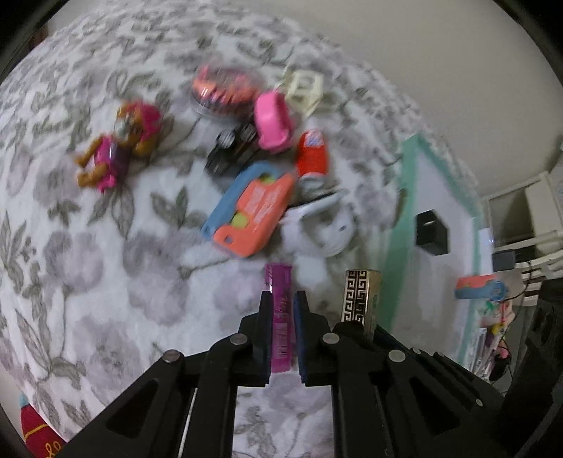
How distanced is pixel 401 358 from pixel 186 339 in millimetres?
128

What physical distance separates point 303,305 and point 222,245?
0.060 m

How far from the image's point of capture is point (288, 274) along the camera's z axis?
157mm

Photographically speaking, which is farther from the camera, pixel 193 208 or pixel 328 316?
pixel 328 316

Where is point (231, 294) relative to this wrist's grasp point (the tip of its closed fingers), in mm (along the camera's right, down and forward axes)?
(-34, 1, 15)

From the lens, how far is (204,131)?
159mm

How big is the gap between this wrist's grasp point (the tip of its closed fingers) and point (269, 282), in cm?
2.3

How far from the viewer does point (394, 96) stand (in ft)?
1.006

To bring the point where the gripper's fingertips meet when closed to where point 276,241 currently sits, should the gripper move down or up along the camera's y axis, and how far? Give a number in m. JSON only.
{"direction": "up", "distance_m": 0.035}

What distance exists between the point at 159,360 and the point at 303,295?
0.083m

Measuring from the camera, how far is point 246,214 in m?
0.138

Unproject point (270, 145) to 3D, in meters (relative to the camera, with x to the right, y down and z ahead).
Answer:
(-0.007, -0.070, 0.146)

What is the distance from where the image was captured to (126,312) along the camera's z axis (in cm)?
11.4

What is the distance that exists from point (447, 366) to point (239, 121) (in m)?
0.252

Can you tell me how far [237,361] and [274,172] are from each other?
12.5 centimetres

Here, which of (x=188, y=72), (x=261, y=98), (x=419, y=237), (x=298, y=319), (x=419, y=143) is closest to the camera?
(x=298, y=319)

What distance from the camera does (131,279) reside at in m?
0.120

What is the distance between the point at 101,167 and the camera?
10.4 centimetres

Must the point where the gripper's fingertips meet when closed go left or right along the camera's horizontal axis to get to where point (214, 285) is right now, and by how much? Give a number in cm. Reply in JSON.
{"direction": "left", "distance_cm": 4.5}

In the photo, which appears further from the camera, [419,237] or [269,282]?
[419,237]

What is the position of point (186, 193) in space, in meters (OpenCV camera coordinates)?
(-0.069, -0.036, 0.146)

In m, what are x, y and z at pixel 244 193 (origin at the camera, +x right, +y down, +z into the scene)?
(-0.024, -0.032, 0.141)

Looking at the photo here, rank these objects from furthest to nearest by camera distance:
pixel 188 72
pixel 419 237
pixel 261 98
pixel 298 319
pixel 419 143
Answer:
pixel 419 143, pixel 419 237, pixel 188 72, pixel 261 98, pixel 298 319

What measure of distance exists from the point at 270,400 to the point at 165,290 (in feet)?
0.377

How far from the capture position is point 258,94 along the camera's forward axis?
0.164 m

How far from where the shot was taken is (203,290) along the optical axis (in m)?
0.138
